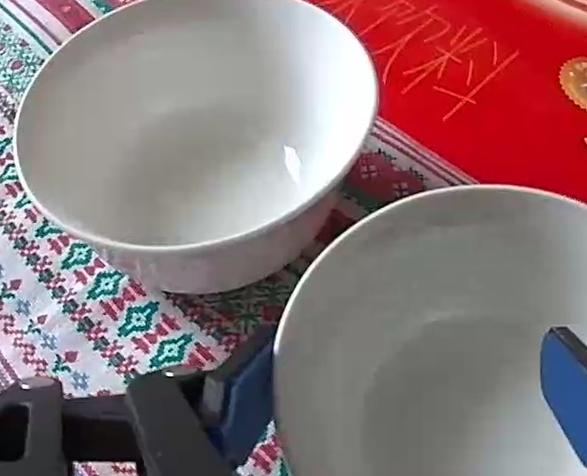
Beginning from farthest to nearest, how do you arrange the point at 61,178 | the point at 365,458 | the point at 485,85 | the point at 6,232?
the point at 485,85
the point at 6,232
the point at 61,178
the point at 365,458

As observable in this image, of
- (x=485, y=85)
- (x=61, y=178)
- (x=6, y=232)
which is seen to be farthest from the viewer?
(x=485, y=85)

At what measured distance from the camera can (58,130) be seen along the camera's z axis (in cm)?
20.2

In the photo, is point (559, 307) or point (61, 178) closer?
point (559, 307)

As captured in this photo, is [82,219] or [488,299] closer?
[488,299]

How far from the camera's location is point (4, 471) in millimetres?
71

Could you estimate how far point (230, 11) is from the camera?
0.22 meters

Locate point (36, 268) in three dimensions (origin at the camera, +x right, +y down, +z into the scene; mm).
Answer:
(-92, 12, 223)

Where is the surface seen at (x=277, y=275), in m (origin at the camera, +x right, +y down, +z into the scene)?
(-0.005, 0.012, 0.217)

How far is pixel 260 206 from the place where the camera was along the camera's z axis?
0.23m

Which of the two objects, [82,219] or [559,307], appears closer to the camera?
[559,307]

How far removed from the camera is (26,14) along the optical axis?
0.30 metres

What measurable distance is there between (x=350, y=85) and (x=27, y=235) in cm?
13.0

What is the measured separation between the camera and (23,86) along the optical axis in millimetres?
274

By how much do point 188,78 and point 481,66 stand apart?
138 millimetres

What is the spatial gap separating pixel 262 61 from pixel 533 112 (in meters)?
0.12

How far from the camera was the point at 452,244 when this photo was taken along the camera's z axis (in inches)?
6.65

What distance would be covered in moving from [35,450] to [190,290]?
11.9 cm

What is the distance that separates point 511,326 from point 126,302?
12.3 centimetres

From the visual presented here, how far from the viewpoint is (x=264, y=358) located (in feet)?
0.43

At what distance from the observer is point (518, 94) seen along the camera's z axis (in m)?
0.28

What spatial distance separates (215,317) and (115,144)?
0.07m

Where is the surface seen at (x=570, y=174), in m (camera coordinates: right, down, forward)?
(0.113, -0.026, 0.252)
